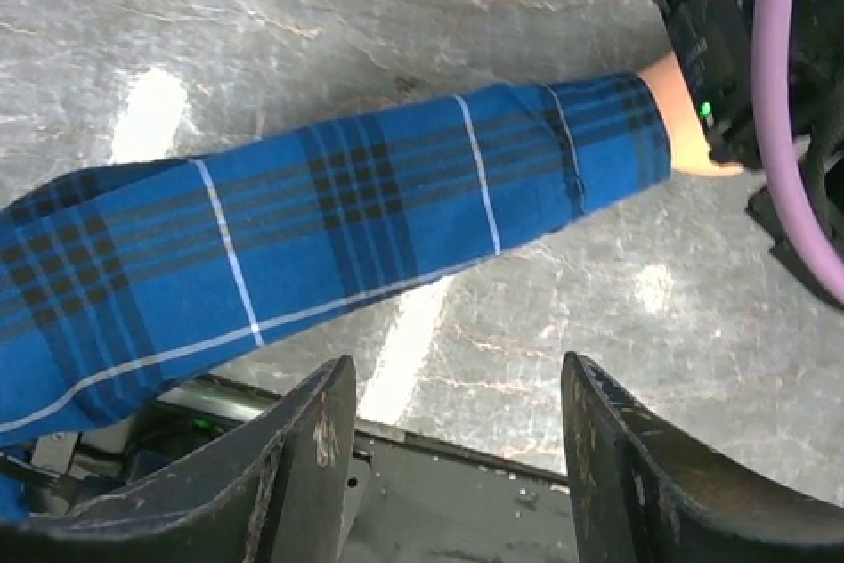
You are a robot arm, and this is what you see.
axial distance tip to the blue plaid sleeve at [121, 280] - 107 mm.
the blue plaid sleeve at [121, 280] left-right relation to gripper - Left.
